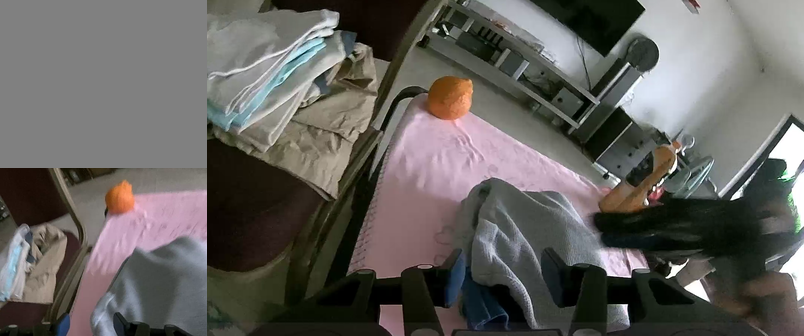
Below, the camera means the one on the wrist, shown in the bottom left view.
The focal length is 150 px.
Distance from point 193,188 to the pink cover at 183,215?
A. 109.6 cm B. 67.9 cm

A

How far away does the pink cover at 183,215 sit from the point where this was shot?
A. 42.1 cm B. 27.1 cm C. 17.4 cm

A

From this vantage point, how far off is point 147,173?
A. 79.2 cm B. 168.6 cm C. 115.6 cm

B

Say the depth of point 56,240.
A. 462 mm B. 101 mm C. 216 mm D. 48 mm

A

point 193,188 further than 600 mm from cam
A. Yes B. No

A

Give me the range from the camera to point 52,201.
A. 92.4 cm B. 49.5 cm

B

